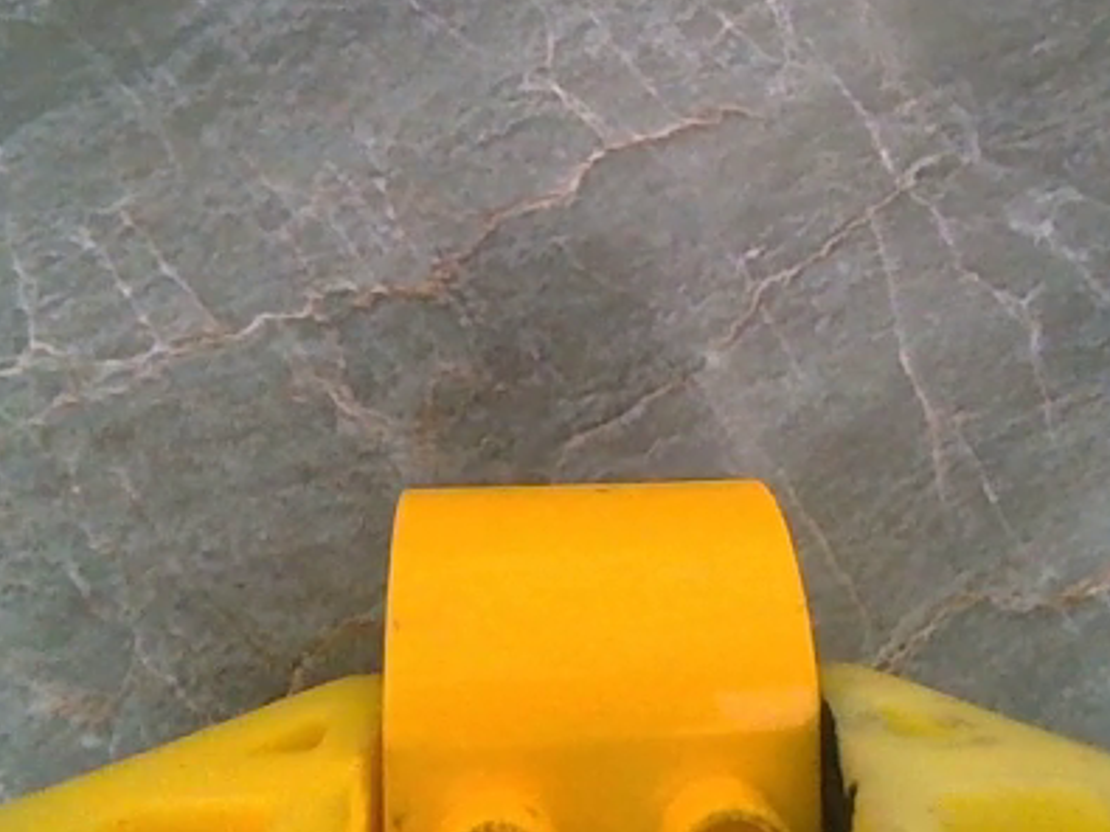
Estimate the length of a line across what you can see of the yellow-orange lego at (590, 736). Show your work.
Real size ≈ 3.1 cm
Edge pixels: (383, 736), (816, 736)
Apparent size = 816 − 383 = 433 px
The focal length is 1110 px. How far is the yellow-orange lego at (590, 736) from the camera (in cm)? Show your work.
Depth = focal length × real size ÷ apparent size = 1110 × 3.1 ÷ 433 = 7.9 cm
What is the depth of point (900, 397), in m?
0.101
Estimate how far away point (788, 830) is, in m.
0.079
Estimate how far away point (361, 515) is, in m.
0.096
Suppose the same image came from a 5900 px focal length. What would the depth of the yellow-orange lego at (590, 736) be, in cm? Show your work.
Depth = focal length × real size ÷ apparent size = 5900 × 3.1 ÷ 433 = 42.2 cm
